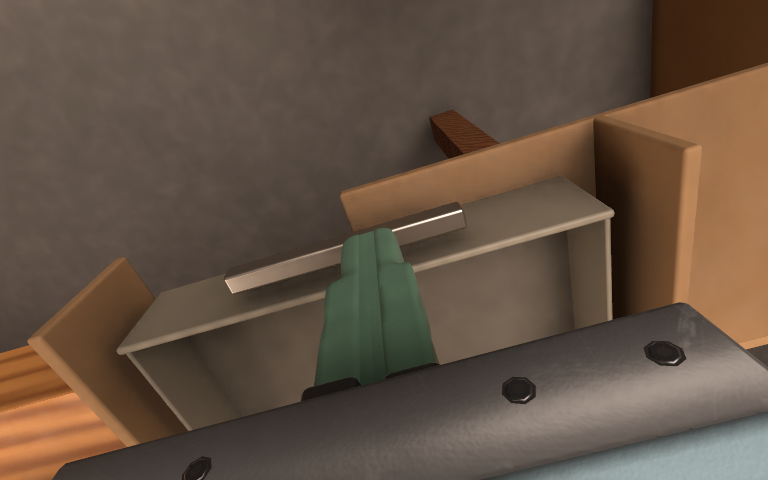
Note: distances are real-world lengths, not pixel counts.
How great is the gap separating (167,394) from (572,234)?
26.6 cm

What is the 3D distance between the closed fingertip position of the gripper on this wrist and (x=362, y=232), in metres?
0.051

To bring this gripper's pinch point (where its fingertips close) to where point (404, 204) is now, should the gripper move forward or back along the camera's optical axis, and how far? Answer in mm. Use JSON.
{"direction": "forward", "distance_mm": 91}

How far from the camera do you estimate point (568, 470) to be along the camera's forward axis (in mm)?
45

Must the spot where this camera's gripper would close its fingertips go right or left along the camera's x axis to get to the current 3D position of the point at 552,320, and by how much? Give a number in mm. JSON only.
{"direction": "right", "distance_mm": 126}

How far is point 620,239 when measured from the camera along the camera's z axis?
0.235 m

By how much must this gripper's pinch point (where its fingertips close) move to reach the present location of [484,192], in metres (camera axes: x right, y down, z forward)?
(0.067, -0.035, 0.091)

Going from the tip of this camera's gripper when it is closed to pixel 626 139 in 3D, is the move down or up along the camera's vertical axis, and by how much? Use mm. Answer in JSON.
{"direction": "up", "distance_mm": 57}

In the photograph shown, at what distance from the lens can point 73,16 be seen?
2.615ft

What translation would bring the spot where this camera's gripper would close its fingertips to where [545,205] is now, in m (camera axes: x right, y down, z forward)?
(0.092, -0.024, 0.059)

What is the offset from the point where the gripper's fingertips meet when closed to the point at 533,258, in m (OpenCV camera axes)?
(0.103, 0.007, 0.105)

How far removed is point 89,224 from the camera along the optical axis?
39.46 inches

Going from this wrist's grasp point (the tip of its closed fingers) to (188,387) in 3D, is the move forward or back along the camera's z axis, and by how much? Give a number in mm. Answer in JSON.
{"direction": "forward", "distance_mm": 103}

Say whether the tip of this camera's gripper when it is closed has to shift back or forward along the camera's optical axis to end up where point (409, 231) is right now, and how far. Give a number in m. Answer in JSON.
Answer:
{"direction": "forward", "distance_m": 0.044}

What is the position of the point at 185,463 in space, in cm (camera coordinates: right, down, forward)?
(-3.2, 3.6, 6.2)

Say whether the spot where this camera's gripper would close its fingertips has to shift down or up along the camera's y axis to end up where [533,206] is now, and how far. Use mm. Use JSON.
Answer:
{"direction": "up", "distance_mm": 24}

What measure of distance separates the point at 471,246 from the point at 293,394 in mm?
193

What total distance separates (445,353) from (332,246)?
0.142 meters

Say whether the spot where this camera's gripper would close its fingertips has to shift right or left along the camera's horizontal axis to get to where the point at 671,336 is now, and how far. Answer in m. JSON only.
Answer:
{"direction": "right", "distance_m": 0.046}

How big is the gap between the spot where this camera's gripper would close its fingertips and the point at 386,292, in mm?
45
